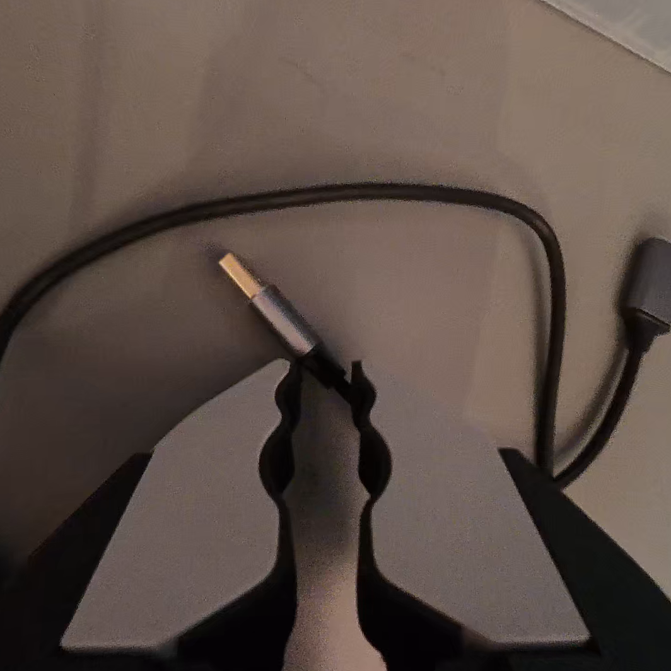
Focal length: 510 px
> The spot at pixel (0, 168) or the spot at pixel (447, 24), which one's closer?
spot at pixel (0, 168)
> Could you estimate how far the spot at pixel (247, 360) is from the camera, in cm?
14.4
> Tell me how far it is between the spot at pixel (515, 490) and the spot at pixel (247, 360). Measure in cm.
8.4
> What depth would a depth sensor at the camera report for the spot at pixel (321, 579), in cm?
13.9
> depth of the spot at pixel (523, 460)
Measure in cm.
9.2
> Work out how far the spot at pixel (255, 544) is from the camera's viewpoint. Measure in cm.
7.4
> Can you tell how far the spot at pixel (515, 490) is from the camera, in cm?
8.5
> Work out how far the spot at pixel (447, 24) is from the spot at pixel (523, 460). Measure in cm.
15.8
